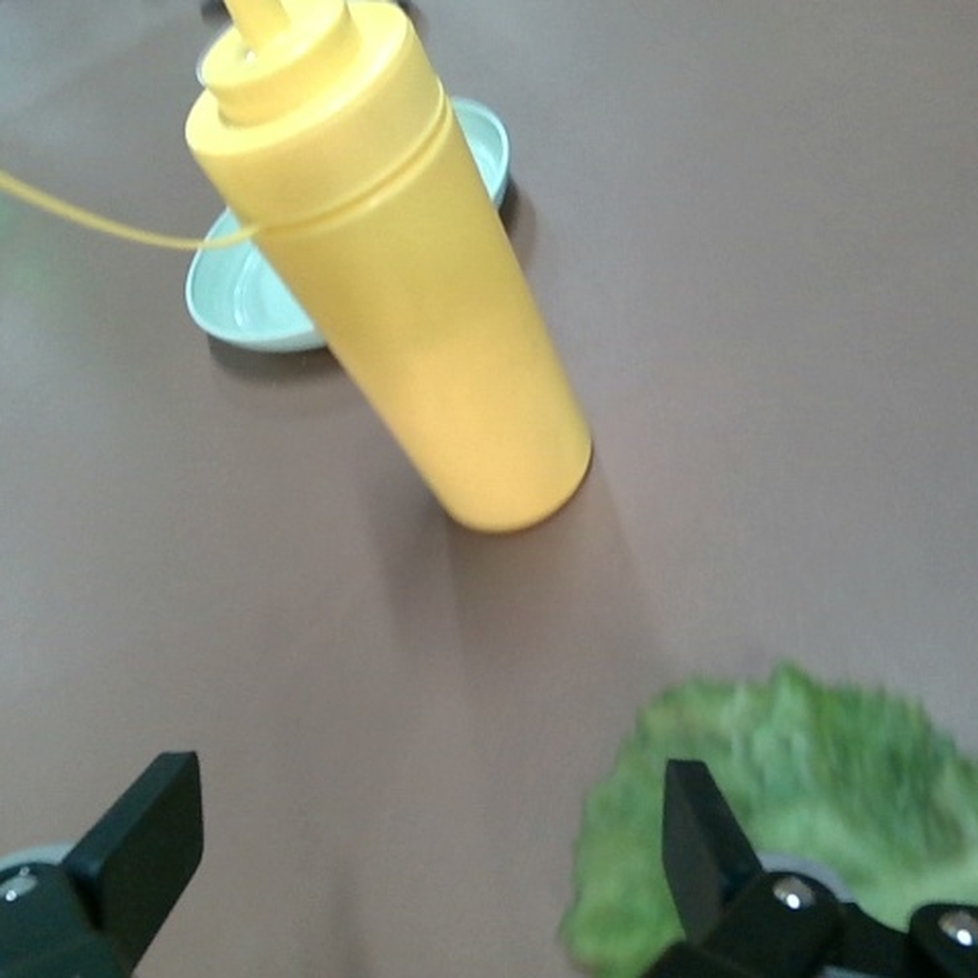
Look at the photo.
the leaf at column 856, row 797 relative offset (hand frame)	right by 4.0 inches / down by 0.8 inches / forward by 1.2 inches
